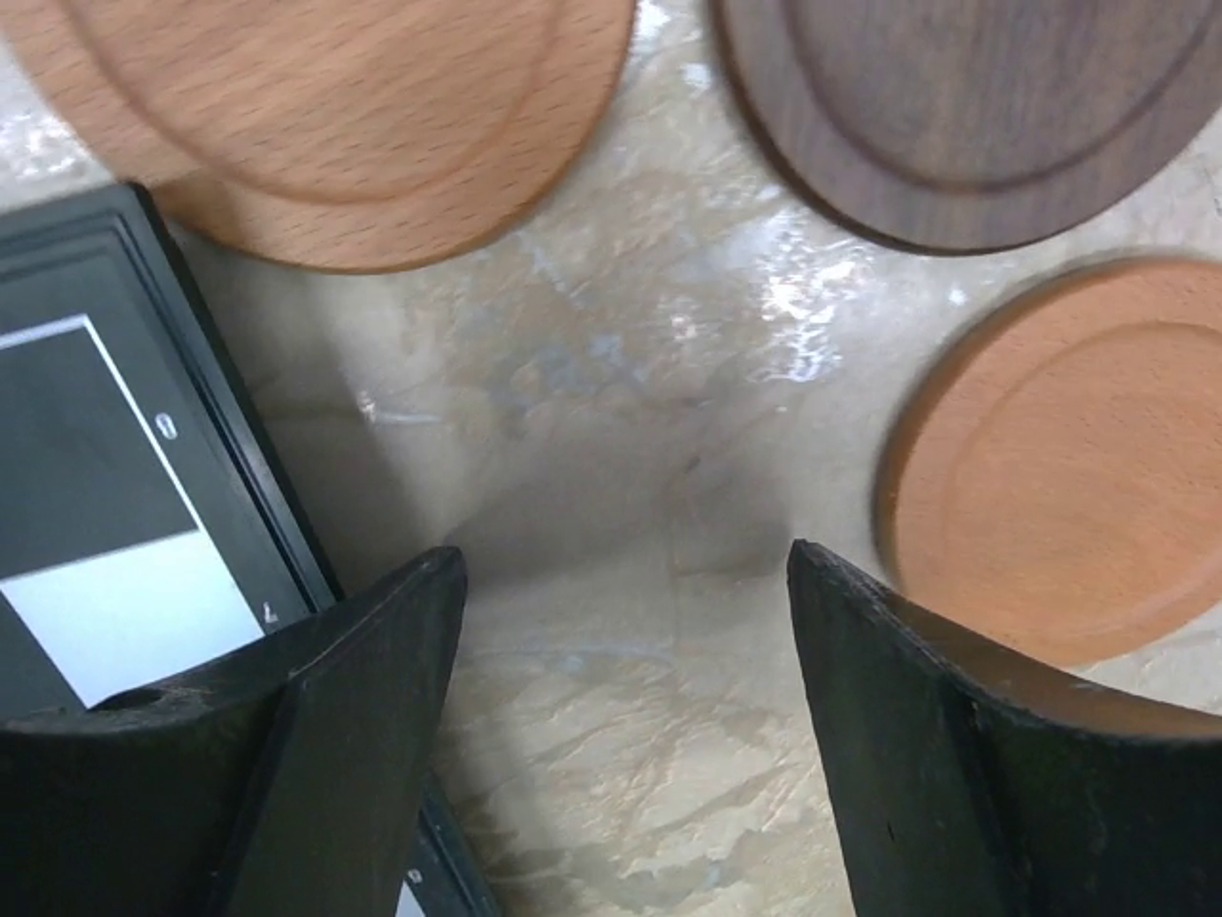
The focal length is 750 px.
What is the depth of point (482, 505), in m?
0.146
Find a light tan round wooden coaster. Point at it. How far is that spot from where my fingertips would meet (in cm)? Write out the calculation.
Where the fingertips would meet: pixel (619, 560), depth ~ 14.9 cm
Light tan round wooden coaster: pixel (333, 134), depth ~ 11.4 cm
Forward = object depth - fingertip depth = 11.4 - 14.9 = -3.5 cm
Right of the fingertips ~ -4.3 cm
Down from the fingertips ~ -6.9 cm
Total distance = sqrt(forward**2 + right**2 + down**2) = sqrt((-3.5)**2 + (-4.3)**2 + (-6.9)**2) = 8.9 cm
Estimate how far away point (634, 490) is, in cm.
14.8
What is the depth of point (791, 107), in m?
0.113
